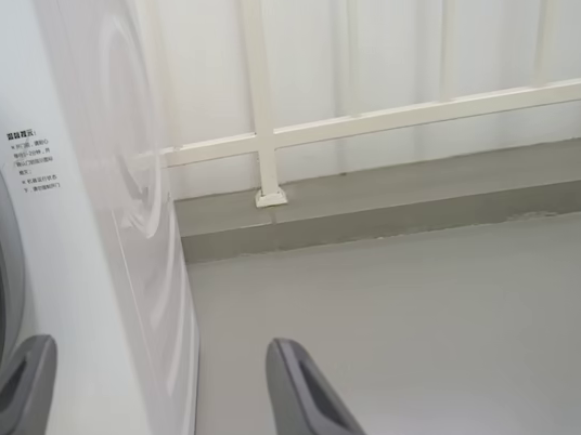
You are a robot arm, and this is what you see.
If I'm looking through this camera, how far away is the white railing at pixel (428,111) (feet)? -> 4.2 ft
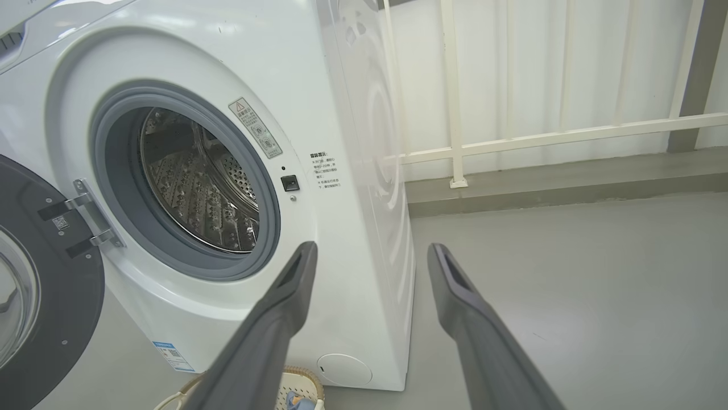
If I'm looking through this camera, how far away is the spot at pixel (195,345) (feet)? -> 1.9 ft
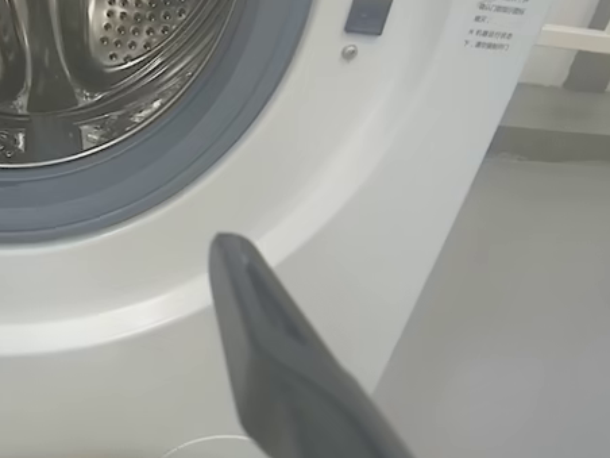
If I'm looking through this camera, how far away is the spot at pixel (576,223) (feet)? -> 4.0 ft
